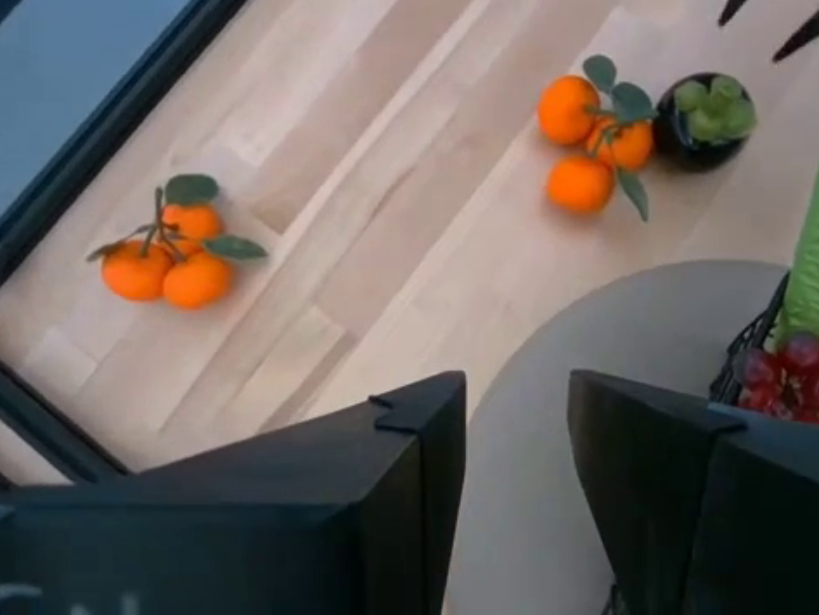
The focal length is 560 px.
In the camera image, is it false that the red fruit at <802, 354> isn't on the green leaf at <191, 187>'s right? Return JSON.
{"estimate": "yes"}

To separate the green leaf from the gripper, is it good advice to move the green leaf toward the camera image's left? Return JSON.
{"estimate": "yes"}

If someone looks at a mirrored copy of this photo, which side, left or right, should they search for the red fruit at <802, 354>? Return JSON.
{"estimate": "left"}

A robot must reject the incorrect claim about distance to the camera. Which does it reject: the green leaf is nearer or the red fruit at <802, 354> is nearer? Return JSON.
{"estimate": "the green leaf is nearer"}

Would the red fruit at <802, 354> need a longer hook than the green leaf to pull it in to the camera? Return JSON.
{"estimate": "no"}

